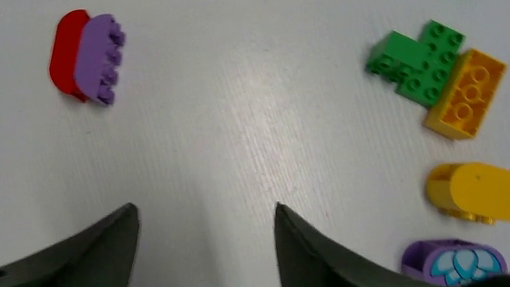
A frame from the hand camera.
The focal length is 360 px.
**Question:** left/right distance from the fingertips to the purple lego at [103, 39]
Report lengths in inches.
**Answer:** I'd say 3.2 in left.

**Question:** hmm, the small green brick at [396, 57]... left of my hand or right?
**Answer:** Looks like right.

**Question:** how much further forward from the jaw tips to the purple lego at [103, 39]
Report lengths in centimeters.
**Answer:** Roughly 15.6 cm ahead of the tips.

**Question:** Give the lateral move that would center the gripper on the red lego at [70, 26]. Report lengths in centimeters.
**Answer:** Just about 10.5 cm left.

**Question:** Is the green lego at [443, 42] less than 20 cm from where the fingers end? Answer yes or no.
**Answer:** No.

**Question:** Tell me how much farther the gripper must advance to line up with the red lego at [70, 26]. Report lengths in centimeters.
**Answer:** About 16.3 cm along the axis.

